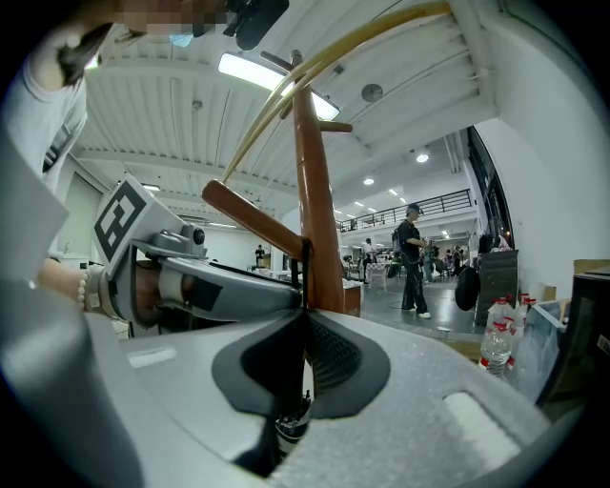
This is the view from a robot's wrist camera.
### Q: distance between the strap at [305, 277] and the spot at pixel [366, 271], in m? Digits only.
4.02

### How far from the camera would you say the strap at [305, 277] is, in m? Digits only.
0.12

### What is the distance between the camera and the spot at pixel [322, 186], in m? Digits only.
0.13

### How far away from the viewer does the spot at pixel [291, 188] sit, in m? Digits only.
3.27

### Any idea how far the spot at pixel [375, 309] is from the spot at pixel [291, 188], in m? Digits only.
3.06

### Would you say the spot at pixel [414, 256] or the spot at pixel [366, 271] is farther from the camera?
spot at pixel [366, 271]

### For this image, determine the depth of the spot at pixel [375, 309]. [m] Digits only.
2.25

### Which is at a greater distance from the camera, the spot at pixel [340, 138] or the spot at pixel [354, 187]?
spot at pixel [354, 187]

